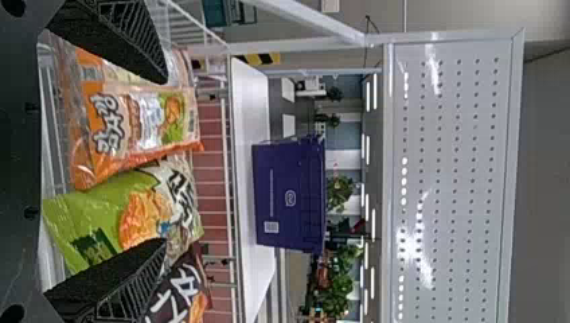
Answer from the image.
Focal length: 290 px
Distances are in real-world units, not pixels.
* **point-to-point distance the spot at pixel (549, 136)–the spot at pixel (440, 19):** 1.1 m
* **the spot at pixel (549, 136) vs the spot at pixel (246, 203) farther:** the spot at pixel (549, 136)
* **depth of the spot at pixel (528, 271):** 2.2 m
